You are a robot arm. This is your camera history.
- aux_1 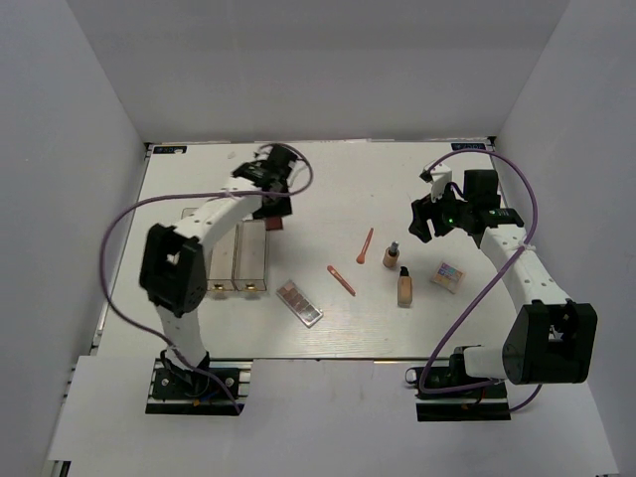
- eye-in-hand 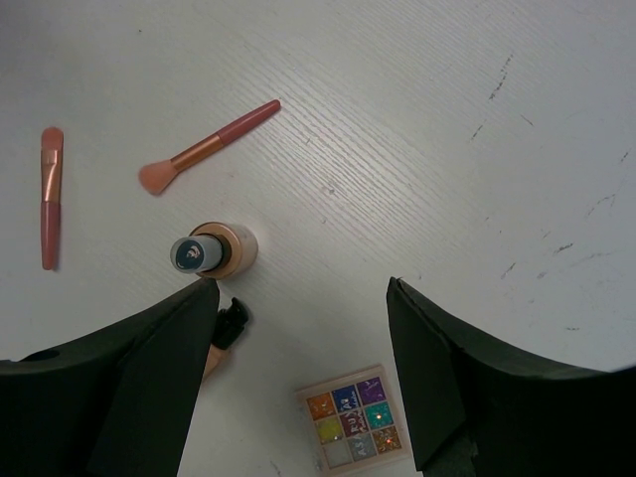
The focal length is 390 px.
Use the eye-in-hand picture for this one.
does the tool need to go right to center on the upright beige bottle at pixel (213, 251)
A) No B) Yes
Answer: A) No
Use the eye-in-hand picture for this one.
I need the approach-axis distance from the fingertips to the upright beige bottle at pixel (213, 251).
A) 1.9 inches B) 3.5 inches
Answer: A) 1.9 inches
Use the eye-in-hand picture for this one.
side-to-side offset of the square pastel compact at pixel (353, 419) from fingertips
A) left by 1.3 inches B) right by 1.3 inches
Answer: B) right by 1.3 inches
